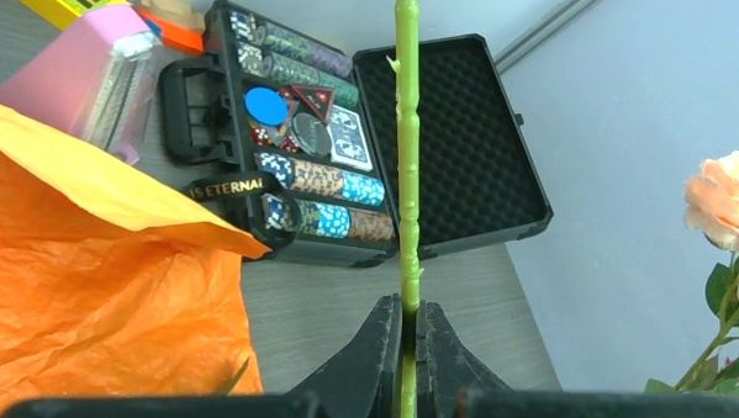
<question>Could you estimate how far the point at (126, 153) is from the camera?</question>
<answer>about 471 mm</answer>
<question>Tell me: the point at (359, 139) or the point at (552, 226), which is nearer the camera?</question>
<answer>the point at (359, 139)</answer>
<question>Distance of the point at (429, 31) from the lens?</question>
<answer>about 892 mm</answer>
